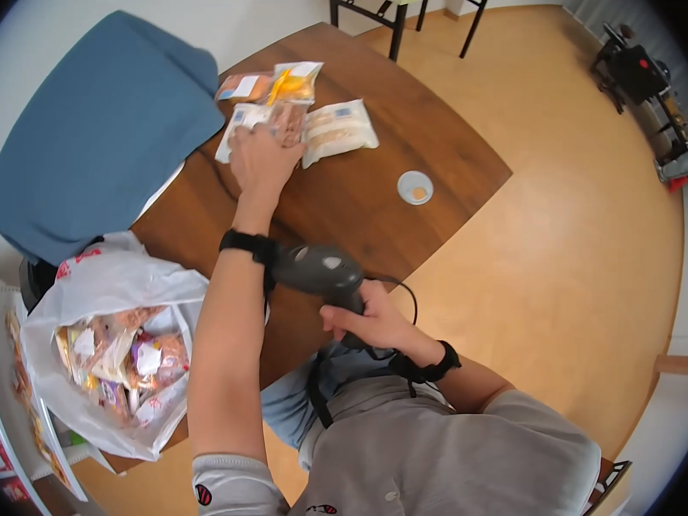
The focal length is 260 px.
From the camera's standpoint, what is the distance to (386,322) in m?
0.311

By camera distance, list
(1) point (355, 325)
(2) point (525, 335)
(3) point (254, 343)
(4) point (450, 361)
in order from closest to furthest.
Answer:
1. (3) point (254, 343)
2. (1) point (355, 325)
3. (4) point (450, 361)
4. (2) point (525, 335)

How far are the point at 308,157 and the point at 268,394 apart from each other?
0.419m

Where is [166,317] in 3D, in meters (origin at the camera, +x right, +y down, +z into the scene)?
(-0.302, 0.104, 0.368)

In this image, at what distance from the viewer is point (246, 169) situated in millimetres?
329

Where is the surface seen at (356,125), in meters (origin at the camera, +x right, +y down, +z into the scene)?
(0.022, -0.214, 0.390)

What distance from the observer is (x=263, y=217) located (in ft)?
1.033

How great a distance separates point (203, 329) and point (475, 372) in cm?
36.8

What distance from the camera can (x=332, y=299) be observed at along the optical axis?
0.311 m

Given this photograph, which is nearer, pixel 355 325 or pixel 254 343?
pixel 254 343

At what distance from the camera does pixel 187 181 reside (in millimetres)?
413

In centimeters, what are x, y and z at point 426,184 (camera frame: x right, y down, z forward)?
(13.8, -12.1, 41.0)

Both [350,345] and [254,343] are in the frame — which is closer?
[254,343]

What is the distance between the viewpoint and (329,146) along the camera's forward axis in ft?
1.288

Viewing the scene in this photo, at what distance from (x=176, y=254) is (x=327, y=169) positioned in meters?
0.302

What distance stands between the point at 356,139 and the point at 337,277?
0.234 m

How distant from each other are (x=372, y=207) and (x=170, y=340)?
39.7cm

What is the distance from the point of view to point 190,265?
39.0 cm

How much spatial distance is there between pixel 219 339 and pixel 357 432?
0.230 meters

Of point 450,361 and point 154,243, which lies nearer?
point 450,361

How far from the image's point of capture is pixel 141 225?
1.307 feet

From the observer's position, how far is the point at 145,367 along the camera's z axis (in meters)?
0.307

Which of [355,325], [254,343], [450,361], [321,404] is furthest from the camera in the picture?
[321,404]
